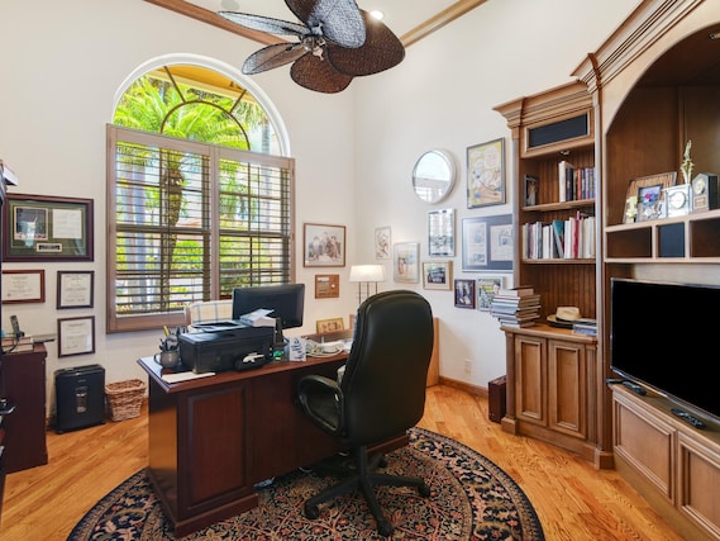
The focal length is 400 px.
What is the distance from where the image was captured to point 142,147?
380 cm

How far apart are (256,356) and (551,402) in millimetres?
2133

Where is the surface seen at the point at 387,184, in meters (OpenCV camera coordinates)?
(0.34, -1.07, 4.93)

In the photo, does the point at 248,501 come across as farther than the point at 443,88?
No

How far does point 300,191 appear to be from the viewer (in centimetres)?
494

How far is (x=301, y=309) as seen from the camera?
9.04 feet

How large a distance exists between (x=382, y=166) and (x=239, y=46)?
6.85ft

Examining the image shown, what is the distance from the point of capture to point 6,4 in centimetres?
321

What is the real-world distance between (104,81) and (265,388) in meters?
3.27

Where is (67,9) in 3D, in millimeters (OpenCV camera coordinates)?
(-2526, -2252, 3455)

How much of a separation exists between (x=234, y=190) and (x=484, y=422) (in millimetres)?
3425

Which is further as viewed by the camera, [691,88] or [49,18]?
[49,18]

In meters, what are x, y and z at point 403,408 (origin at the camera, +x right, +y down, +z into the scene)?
(0.22, 0.72, 2.06)

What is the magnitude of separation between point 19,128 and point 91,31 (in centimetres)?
110

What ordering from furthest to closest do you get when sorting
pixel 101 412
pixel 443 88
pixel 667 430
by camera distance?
pixel 443 88, pixel 101 412, pixel 667 430

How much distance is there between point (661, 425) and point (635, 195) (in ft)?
4.40

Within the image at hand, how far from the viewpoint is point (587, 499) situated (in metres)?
2.24

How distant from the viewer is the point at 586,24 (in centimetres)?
314

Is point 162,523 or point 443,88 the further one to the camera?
point 443,88

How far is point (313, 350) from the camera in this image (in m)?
2.52

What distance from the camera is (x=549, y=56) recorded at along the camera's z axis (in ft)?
11.1

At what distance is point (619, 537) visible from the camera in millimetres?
1933

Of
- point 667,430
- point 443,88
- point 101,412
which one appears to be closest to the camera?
point 667,430
